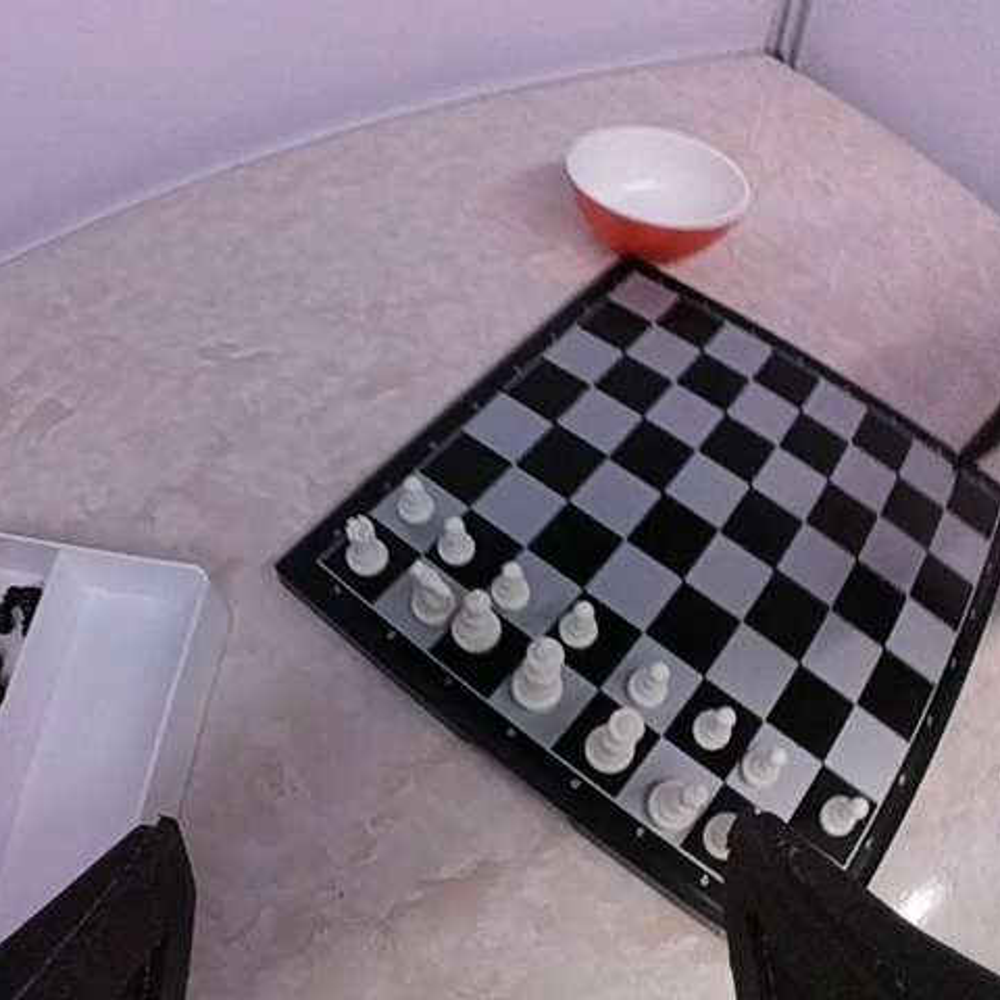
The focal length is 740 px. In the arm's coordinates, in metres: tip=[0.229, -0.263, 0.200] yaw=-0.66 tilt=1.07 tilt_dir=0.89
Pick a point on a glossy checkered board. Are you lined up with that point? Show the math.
Glossy checkered board: at (765, 532)
Where the gripper would land, going straight down: (444, 922)
Offset right in the picture: about 0.151 m
Offset up in the picture: about 0.156 m
Picture right, in the arm's axes = (cos(yaw), sin(yaw)) = (cos(-0.66), sin(-0.66)) = (0.790, -0.613)
Picture up, in the arm's axes = (-sin(yaw), cos(yaw)) = (0.613, 0.790)
Move = offset right * picture right + offset up * picture up = 0.151 * (0.790, -0.613) + 0.156 * (0.613, 0.790) = (0.215, 0.031) m
Goal = tip + move = (0.229, -0.263) + (0.215, 0.031) = (0.444, -0.232) m
Length of the move = sqrt(0.215^2 + 0.031^2) = 0.217 m
Lined up (within 0.02 m)? 0.217 >= 0.02, so no
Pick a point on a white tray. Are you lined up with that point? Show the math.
White tray: at (84, 755)
Where the gripper would land, going straight down: (444, 922)
Offset right in the picture: about -0.157 m
Offset up in the picture: about 0.062 m
Picture right, in the arm's axes = (cos(yaw), sin(yaw)) = (cos(-0.66), sin(-0.66)) = (0.790, -0.613)
Picture up, in the arm's axes = (-sin(yaw), cos(yaw)) = (0.613, 0.790)
Move = offset right * picture right + offset up * picture up = -0.157 * (0.790, -0.613) + 0.062 * (0.613, 0.790) = (-0.086, 0.145) m
Goal = tip + move = (0.229, -0.263) + (-0.086, 0.145) = (0.143, -0.118) m
Length of the move = sqrt((-0.086)^2 + 0.145^2) = 0.169 m
Lined up (within 0.02 m)? 0.169 >= 0.02, so no
